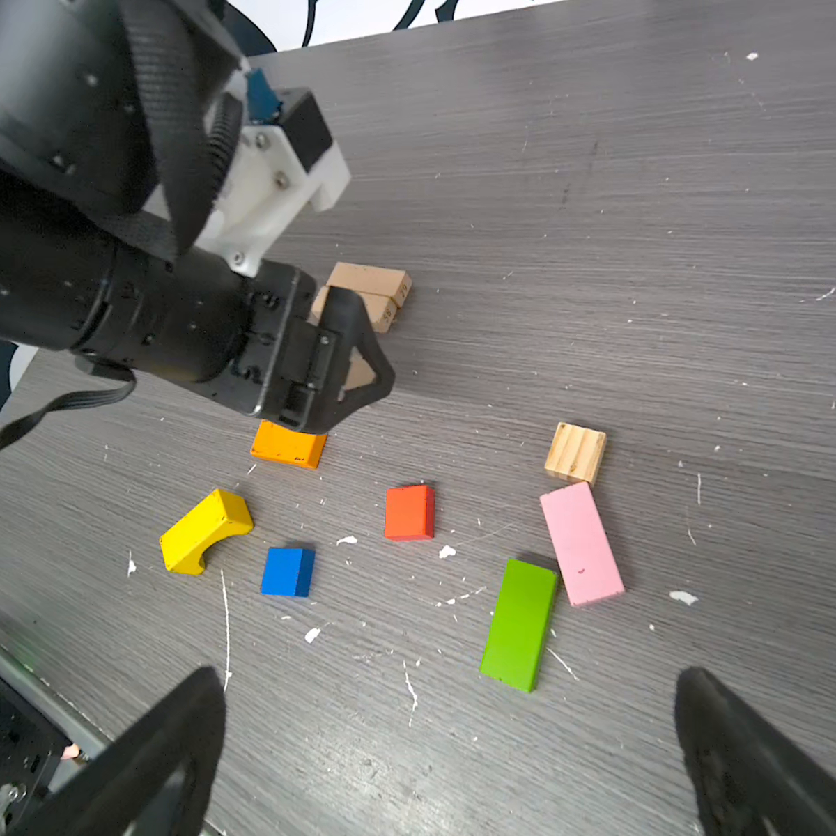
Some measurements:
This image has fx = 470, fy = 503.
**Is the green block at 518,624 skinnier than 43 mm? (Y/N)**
Y

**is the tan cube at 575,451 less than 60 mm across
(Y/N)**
Y

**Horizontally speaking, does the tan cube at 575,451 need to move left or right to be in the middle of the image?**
left

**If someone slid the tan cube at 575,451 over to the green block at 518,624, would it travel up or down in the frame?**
down

